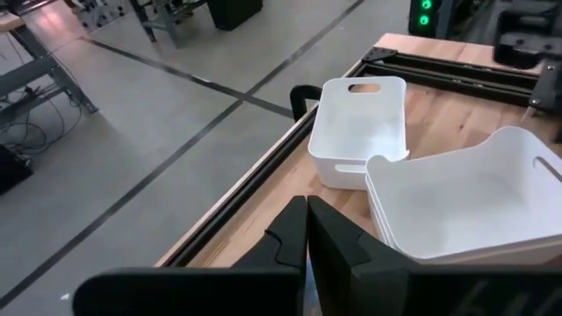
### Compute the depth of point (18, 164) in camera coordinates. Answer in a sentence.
The estimated depth of point (18, 164) from the camera is 217.1 cm.

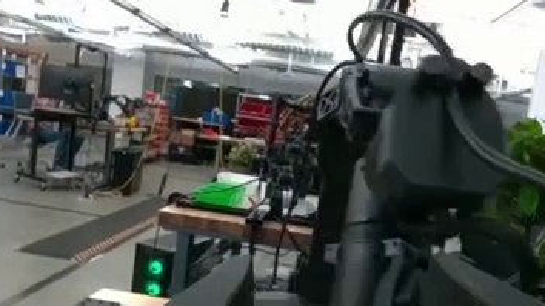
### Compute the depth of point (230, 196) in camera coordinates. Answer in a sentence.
The estimated depth of point (230, 196) from the camera is 210.2 cm.

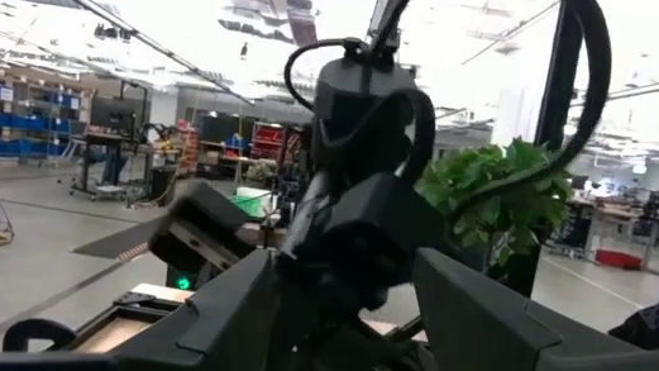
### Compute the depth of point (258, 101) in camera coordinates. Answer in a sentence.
The estimated depth of point (258, 101) from the camera is 547.6 cm.

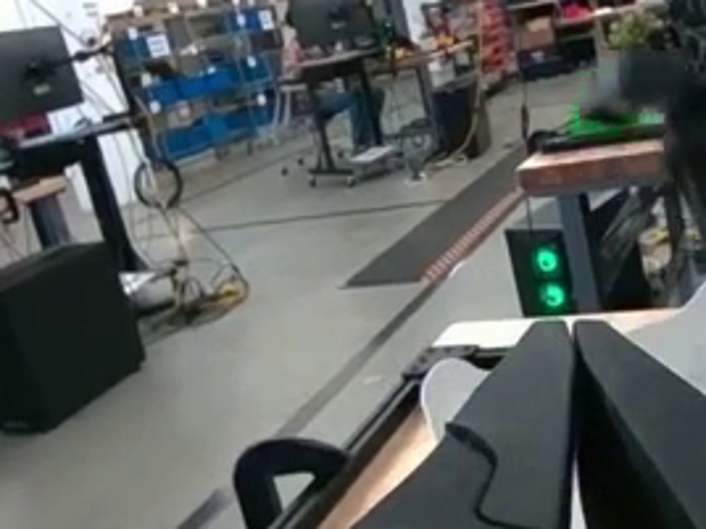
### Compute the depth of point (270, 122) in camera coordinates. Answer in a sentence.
The estimated depth of point (270, 122) from the camera is 564.9 cm.

